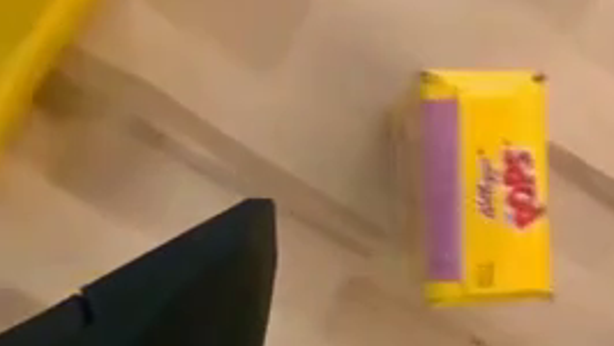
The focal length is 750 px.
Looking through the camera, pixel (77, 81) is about 352mm away.
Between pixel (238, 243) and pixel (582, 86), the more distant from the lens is pixel (582, 86).
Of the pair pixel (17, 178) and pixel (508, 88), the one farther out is pixel (17, 178).
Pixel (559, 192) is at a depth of 345mm.
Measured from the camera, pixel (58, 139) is 353mm away.
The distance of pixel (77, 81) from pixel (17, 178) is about 49mm.
